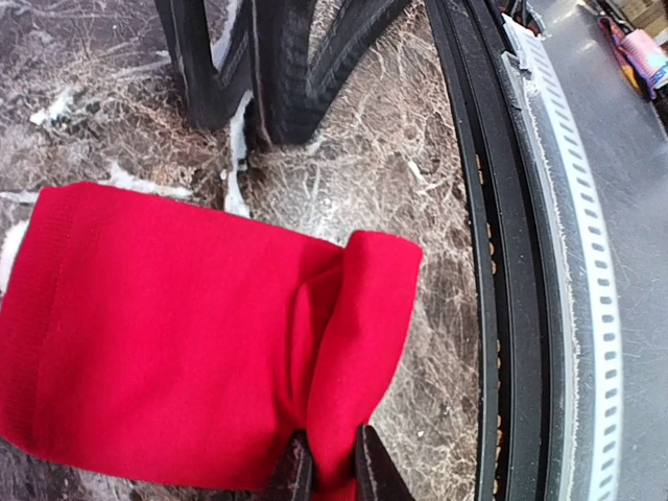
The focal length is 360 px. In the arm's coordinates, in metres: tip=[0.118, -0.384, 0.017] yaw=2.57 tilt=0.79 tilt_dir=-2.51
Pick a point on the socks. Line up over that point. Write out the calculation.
Socks: at (158, 346)
Where the gripper would land: (333, 438)
Gap right in the image ≈ -0.048 m
Gap up in the image ≈ 0.025 m
Image right, in the arm's axes = (cos(yaw), sin(yaw)) = (cos(2.57), sin(2.57)) = (-0.841, 0.541)
Image up, in the arm's axes = (-sin(yaw), cos(yaw)) = (-0.541, -0.841)
Move = gap right × image right + gap up × image up = -0.048 × (-0.841, 0.541) + 0.025 × (-0.541, -0.841) = (0.027, -0.047) m
Target = tip + move = (0.118, -0.384) + (0.027, -0.047) = (0.145, -0.431) m
Length of the move = √(0.027² + (-0.047)²) = 0.054 m
Lined up before moving (within 0.02 m)? 0.054 ≥ 0.02, so no
